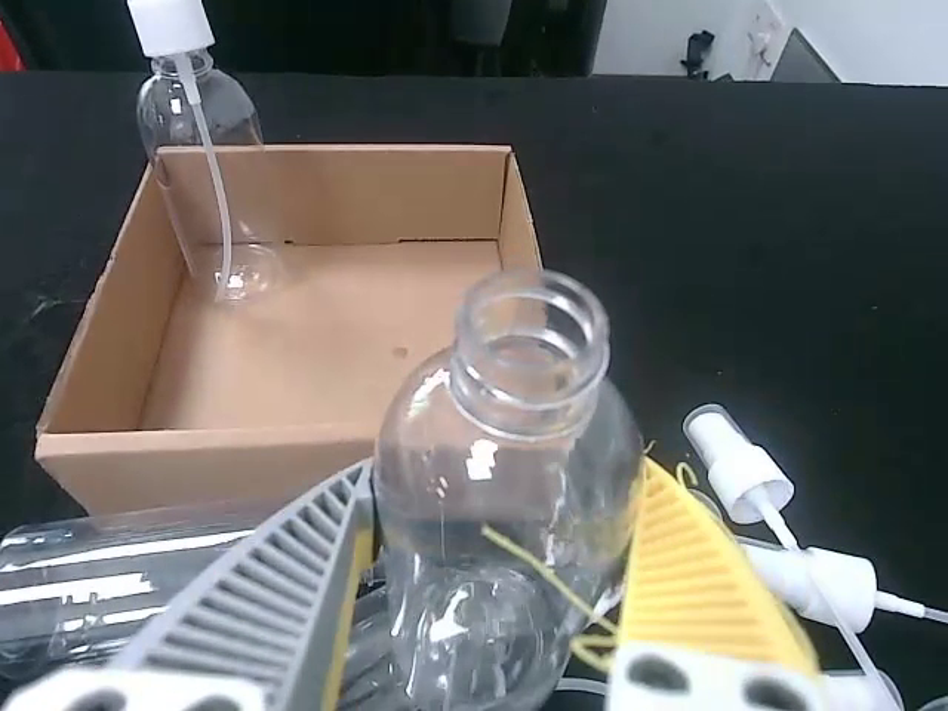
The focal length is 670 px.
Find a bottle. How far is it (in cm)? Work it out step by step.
Position in the image: (218, 199)
Edges: (149, 162), (258, 126)
Size in pixels = √((258 − 149)² + (162 − 126)²) = 115 px
True size ≈ 4.1 cm
Depth = focal length × true size ÷ size in pixels = 670 × 4.1 ÷ 115 = 23.9 cm
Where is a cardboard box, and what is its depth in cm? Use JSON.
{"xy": [188, 399], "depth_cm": 27.3}
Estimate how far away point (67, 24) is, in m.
0.703
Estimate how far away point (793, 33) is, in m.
1.175
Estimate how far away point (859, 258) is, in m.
0.344
